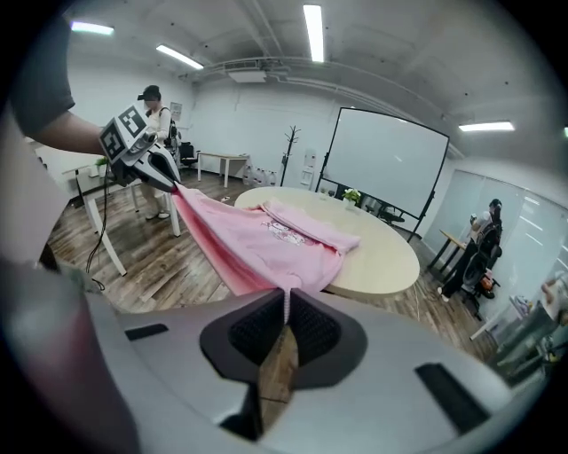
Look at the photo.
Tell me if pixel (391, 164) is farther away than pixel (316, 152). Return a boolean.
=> false
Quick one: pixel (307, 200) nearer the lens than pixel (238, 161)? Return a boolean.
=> true
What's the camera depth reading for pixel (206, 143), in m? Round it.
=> 3.5 metres
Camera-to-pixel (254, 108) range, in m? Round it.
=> 2.9 metres
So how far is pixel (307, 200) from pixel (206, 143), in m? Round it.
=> 4.6 metres
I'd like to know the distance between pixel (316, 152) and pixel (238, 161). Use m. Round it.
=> 2.2 metres
